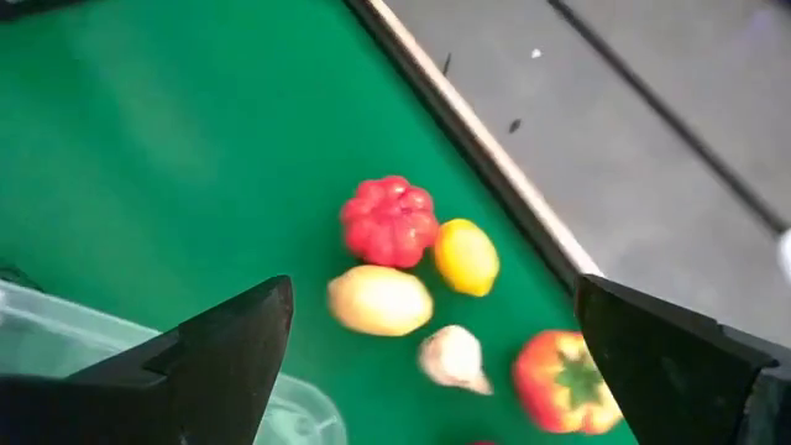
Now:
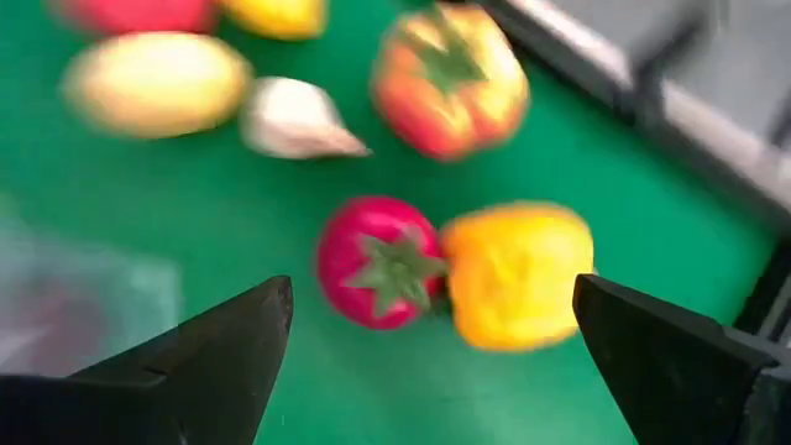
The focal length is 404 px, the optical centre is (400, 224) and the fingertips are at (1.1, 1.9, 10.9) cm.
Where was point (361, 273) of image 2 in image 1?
out of view
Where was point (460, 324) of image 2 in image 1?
out of view
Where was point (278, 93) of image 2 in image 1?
[453, 342]
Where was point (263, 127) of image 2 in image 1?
[435, 362]
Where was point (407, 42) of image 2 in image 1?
[556, 351]
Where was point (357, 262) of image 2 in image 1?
out of view
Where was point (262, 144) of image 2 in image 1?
[428, 370]
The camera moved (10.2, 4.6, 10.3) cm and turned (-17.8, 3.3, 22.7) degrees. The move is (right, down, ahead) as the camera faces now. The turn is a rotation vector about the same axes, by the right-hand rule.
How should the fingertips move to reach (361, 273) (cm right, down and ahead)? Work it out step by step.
In image 1: out of view, so can't triangulate
Depth ≈ 19.3 cm
Right of the camera = (x − centre x) × depth / focal length = (361 − 400) × 19.3 / 404 = -1.9 cm
Down from the camera = (y − centre y) × depth / focal length = (273 − 224) × 19.3 / 404 = 2.3 cm
From the fingertips = (right, down, depth) − fingertips = (-1.9, 2.3, 19.3) − (1.1, 1.9, 10.9) = (-3.0, 0.4, 8.4) cm
If I closed now, would that point be between the fingertips? no
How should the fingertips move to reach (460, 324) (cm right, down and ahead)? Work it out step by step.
In image 1: out of view, so can't triangulate
Depth ≈ 19.8 cm
Right of the camera = (x − centre x) × depth / focal length = (460 − 400) × 19.8 / 404 = 2.9 cm
Down from the camera = (y − centre y) × depth / focal length = (324 − 224) × 19.8 / 404 = 4.9 cm
From the fingertips = (right, down, depth) − fingertips = (2.9, 4.9, 19.8) − (1.1, 1.9, 10.9) = (1.8, 3.0, 8.9) cm
If I closed now, would that point be between the fingertips? no
